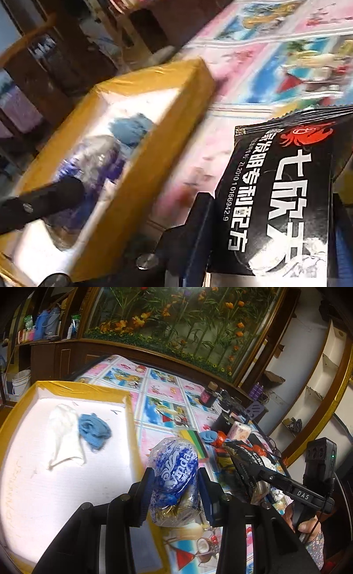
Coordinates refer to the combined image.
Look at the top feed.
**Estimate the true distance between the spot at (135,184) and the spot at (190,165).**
58 mm.

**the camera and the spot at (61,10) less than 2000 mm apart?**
No.

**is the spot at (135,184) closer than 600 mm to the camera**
Yes.

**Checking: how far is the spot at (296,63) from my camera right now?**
329 mm.

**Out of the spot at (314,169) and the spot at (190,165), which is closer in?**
The spot at (314,169).

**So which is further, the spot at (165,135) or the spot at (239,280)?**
The spot at (165,135).

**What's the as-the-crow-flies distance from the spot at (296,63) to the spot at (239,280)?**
291 mm.

